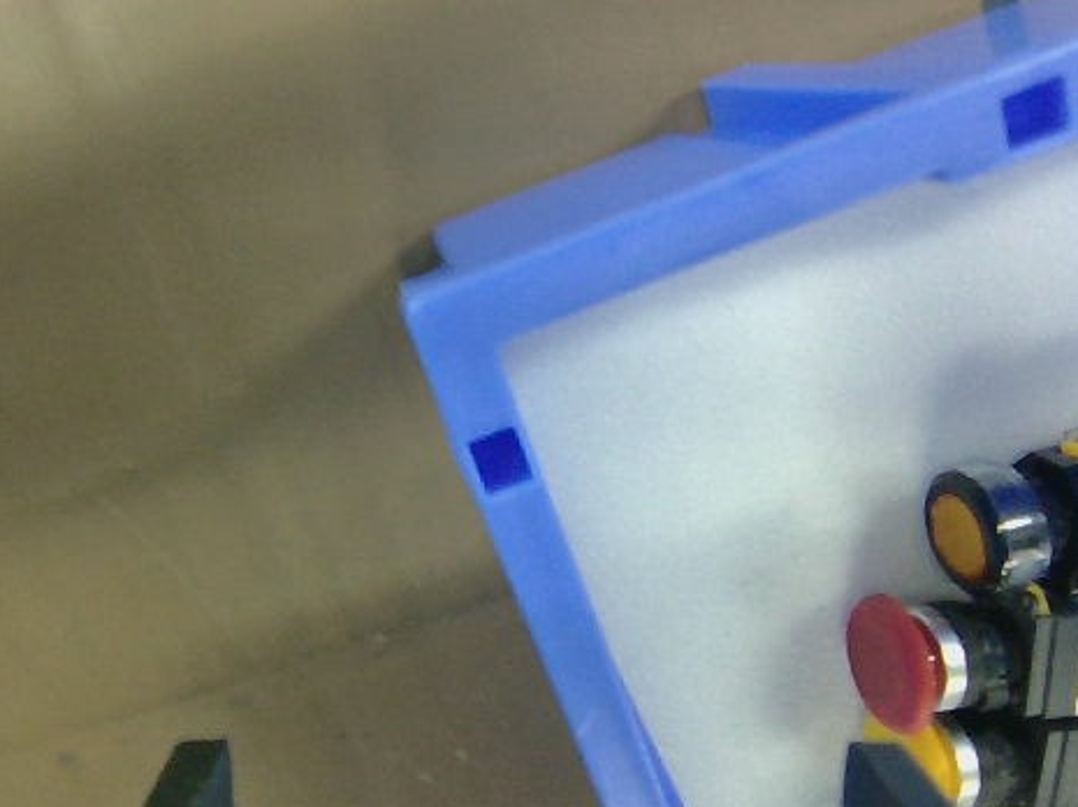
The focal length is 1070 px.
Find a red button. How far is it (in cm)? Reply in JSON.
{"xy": [896, 664], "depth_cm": 30.6}
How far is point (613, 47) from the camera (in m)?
0.284
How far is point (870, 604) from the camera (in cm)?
31.7
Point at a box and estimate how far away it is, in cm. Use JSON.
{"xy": [710, 351], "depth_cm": 30.0}
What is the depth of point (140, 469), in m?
0.313
